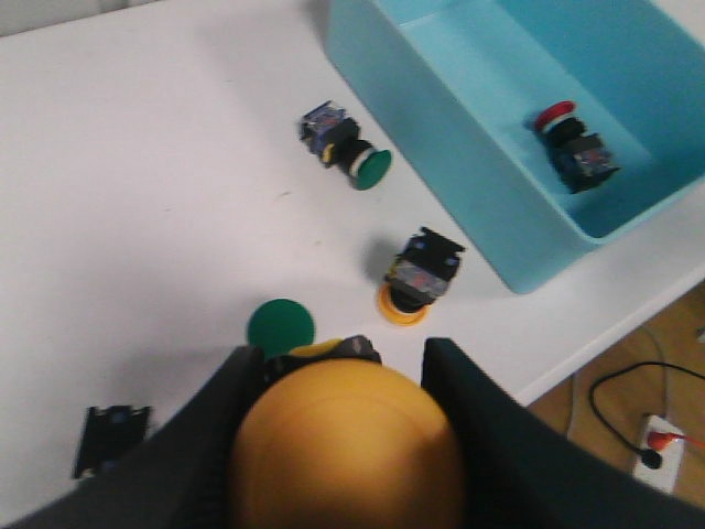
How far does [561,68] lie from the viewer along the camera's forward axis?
54.8cm

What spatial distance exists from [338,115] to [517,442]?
0.394m

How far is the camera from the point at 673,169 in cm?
49.7

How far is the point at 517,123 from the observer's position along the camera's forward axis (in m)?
0.501

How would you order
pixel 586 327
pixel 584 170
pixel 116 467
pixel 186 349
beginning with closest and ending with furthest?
pixel 116 467
pixel 186 349
pixel 586 327
pixel 584 170

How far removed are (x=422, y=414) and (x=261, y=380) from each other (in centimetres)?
3.3

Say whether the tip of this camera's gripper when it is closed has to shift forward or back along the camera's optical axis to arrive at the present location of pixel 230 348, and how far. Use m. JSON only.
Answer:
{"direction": "forward", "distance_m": 0.253}

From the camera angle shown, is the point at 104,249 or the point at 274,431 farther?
the point at 104,249

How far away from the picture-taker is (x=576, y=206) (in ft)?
1.546

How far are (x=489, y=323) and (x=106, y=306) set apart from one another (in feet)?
0.889

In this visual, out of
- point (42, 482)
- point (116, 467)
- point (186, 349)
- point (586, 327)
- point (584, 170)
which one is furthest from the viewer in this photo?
point (584, 170)

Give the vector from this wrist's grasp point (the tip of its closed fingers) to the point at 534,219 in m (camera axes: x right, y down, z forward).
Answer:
(0.122, -0.048, 0.248)

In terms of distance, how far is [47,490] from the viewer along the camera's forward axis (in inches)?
12.24

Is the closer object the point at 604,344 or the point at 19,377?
the point at 19,377

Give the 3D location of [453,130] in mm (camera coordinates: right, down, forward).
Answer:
(74, -82, 398)

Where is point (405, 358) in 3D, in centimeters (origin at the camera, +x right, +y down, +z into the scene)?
(3.8, 8.2, 38.3)

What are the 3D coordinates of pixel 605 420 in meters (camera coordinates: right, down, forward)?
(0.670, 0.471, 1.452)

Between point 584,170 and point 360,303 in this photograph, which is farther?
point 584,170

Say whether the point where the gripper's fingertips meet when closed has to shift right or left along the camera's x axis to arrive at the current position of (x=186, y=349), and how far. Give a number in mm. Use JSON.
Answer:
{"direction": "left", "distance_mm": 110}

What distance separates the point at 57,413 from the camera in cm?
33.3

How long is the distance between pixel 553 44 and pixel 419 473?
1.817 feet

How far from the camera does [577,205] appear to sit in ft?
1.548

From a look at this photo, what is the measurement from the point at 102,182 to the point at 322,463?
1.278 ft

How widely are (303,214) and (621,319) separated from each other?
0.842 feet

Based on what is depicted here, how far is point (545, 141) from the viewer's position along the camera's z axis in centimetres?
49.6

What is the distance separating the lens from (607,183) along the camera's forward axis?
1.592 ft

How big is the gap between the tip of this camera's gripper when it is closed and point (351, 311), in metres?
0.279
